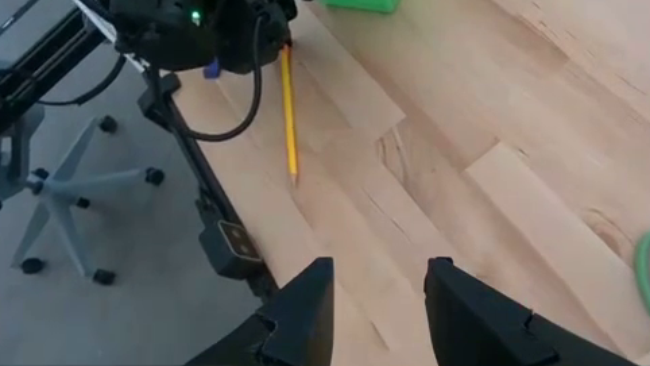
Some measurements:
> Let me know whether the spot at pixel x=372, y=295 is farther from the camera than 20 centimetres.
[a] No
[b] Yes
b
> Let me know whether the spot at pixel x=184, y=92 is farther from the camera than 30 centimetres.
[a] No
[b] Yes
b
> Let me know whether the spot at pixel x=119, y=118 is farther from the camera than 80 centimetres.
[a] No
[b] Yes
b
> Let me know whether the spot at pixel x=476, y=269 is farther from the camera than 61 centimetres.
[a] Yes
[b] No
b
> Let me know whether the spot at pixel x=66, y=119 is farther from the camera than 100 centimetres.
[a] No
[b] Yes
b
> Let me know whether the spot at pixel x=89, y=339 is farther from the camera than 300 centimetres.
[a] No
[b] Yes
a
